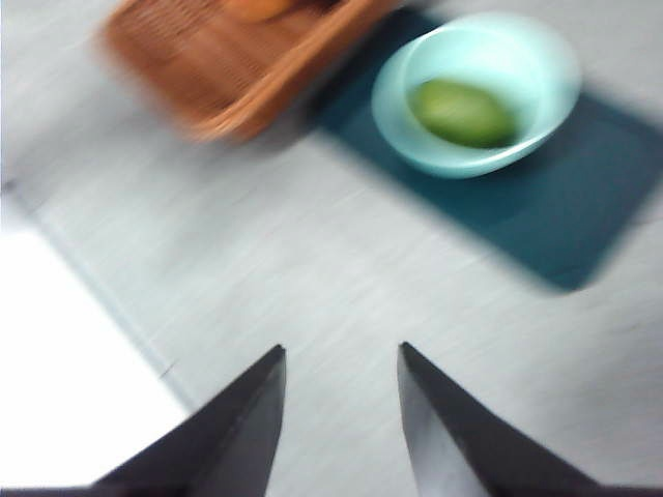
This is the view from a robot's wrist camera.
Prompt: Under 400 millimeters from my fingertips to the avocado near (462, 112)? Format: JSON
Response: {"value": true}

